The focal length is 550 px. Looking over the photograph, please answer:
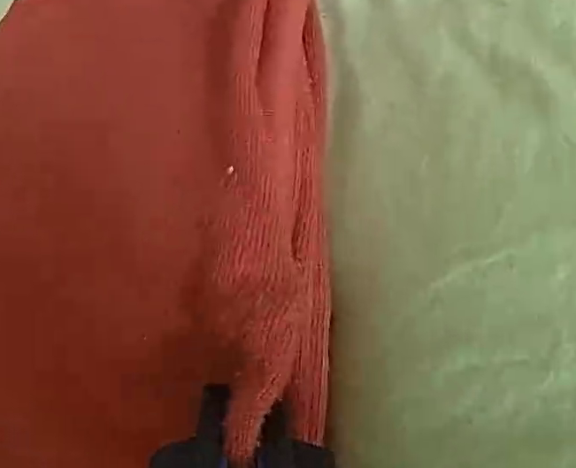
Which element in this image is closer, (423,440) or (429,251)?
(423,440)

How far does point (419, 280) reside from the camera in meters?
0.122

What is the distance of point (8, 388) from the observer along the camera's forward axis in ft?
0.441

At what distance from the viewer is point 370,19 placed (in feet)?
0.668

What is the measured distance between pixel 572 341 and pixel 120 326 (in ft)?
0.326

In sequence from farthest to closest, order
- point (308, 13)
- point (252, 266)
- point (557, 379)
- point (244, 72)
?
point (308, 13), point (244, 72), point (252, 266), point (557, 379)

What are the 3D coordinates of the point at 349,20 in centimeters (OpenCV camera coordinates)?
(2.6, -8.8, 21.3)

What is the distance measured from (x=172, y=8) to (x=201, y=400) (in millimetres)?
138

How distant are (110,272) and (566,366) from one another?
0.106 metres

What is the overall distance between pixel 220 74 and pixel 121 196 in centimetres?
4.4

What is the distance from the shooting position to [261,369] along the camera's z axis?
10.3cm

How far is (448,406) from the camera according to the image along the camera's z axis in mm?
100

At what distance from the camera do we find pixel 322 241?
5.18 inches

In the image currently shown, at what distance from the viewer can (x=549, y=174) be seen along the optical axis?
115mm

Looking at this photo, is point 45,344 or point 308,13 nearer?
point 45,344

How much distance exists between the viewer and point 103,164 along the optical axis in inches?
5.77

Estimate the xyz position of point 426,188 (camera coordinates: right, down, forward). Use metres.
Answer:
(0.036, -0.012, 0.136)

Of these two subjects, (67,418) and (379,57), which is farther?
(379,57)

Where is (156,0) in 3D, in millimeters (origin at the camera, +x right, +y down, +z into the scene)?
(-47, -88, 186)

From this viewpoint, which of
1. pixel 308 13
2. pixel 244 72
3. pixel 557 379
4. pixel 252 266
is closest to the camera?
pixel 557 379

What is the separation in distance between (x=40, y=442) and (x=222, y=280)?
7.0 cm

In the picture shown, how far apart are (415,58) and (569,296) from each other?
0.103m

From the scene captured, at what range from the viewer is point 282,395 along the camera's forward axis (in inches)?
4.09
